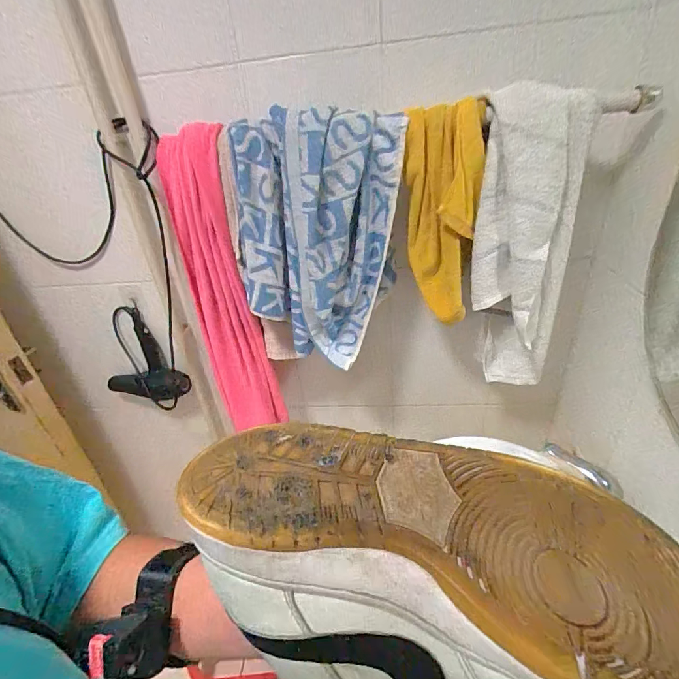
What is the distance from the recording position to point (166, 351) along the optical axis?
0.974m

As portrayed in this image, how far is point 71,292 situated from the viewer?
93.0 centimetres

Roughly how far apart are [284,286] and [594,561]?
60.7 cm

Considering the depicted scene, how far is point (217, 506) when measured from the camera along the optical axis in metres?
0.189

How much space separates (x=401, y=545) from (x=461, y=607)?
33mm

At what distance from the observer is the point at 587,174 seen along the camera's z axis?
66.6 cm

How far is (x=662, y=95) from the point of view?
1.804 feet

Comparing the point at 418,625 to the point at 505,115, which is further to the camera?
the point at 505,115

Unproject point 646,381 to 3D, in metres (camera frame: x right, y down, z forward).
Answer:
(0.535, 0.073, 0.669)

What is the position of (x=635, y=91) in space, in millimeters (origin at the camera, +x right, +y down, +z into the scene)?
(421, -352, 545)

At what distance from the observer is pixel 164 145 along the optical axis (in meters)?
0.667

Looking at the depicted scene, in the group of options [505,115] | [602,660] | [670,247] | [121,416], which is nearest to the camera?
[602,660]

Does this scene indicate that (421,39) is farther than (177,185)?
No

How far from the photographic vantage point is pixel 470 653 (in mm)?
160

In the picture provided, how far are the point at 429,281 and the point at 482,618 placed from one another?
0.613 meters

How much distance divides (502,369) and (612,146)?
1.366 ft

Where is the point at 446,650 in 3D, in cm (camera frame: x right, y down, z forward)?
(4.6, 13.4, 16.5)

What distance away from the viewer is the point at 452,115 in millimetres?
552

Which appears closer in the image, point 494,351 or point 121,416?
point 494,351

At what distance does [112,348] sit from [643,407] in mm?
1173

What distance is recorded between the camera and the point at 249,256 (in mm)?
643

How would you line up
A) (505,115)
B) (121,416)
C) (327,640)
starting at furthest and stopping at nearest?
(121,416) → (505,115) → (327,640)

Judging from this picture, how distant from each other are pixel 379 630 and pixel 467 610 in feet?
0.140
